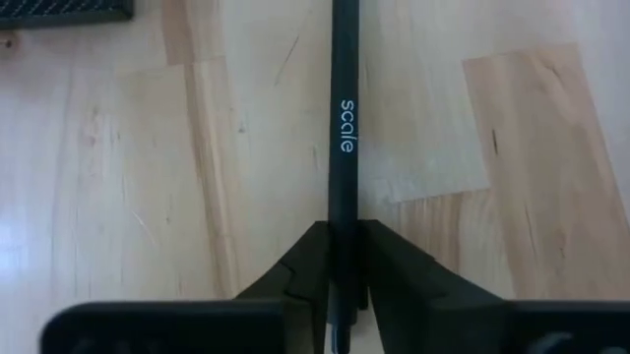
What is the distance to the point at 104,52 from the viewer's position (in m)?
0.091

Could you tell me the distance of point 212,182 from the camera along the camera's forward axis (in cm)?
8.9

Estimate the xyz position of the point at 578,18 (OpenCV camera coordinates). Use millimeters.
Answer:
(72, -45, 87)

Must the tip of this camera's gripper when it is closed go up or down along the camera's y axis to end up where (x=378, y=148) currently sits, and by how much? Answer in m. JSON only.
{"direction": "up", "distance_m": 0.028}

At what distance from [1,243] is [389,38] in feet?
0.410

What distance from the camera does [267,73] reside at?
9.0cm

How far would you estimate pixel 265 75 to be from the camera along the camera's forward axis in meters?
0.090

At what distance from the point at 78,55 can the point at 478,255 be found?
12.7cm

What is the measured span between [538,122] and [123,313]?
0.102m

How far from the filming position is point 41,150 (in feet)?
0.298

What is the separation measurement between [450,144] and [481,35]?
1.25 inches

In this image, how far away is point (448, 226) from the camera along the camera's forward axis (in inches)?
3.43

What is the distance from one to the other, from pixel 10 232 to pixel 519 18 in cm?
15.6

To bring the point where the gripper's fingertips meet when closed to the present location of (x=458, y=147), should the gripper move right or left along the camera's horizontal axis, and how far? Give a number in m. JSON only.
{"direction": "right", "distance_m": 0.029}

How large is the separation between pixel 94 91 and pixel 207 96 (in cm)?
3.3

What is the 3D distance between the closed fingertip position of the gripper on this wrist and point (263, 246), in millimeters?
33

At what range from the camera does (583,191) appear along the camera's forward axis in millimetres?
86

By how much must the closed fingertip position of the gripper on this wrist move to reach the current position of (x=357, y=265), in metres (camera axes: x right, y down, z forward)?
(0.001, 0.004, -0.022)

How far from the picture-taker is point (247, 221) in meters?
0.089

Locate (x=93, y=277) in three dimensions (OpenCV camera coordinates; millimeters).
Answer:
(-64, 28, 89)

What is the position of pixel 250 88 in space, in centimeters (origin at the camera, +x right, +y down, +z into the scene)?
(-1.9, -2.6, 9.0)

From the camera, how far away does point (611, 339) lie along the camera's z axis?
0.117 ft
